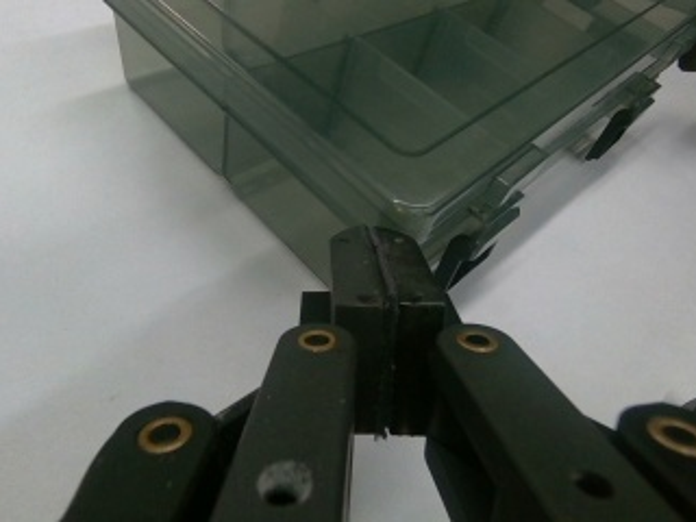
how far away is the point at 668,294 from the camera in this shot 7.0 inches
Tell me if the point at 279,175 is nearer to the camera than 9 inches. Yep
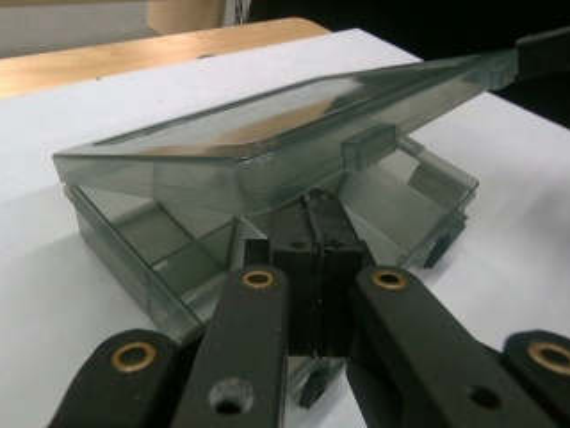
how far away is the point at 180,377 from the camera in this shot 2.3 inches
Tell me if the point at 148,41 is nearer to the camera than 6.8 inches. Nope
